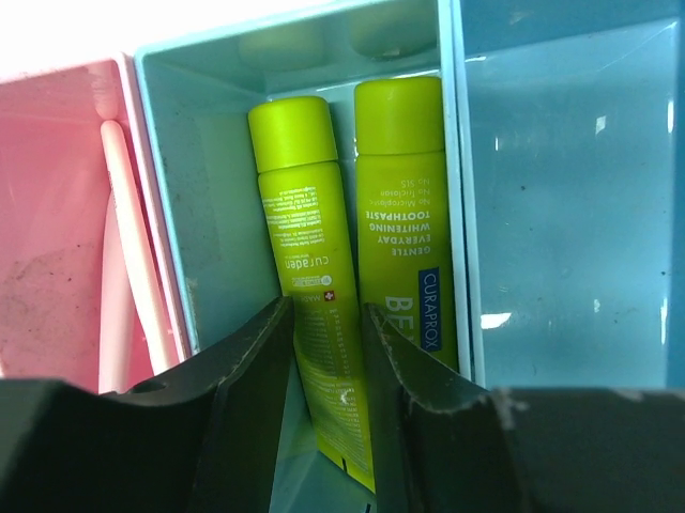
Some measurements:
From the camera's viewpoint, the farther of point (295,362) and point (476,105) is point (295,362).
Point (203,218) has a depth from the camera of 0.12 m.
The camera's distance to point (75,483) comes out to 0.03 m.
Measured in 3D, the distance from point (634,105) to point (476,105) is 0.05 m.
The depth at point (634,105) is 0.13 m.
The range from the camera to point (486,449) is 0.03 m.
The range from the camera to point (199,128) is 0.12 m.
The distance of point (203,218) from point (295,362) is about 0.08 m.
